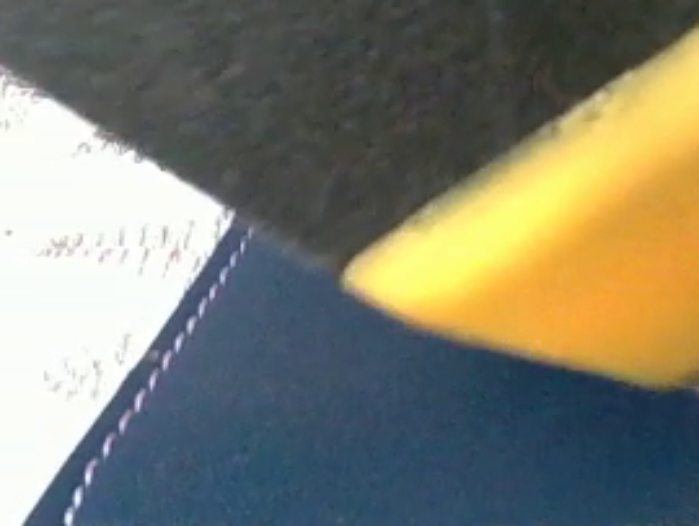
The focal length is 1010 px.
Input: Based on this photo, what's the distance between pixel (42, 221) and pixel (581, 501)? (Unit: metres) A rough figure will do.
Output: 0.11 m
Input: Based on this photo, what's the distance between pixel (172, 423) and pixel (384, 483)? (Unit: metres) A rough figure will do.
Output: 0.02 m
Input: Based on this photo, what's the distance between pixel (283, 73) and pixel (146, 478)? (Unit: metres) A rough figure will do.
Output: 0.05 m
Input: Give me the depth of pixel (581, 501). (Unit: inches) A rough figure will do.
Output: 3 in
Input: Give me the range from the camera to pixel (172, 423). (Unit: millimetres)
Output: 89 mm
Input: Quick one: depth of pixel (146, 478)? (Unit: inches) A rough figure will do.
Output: 3 in
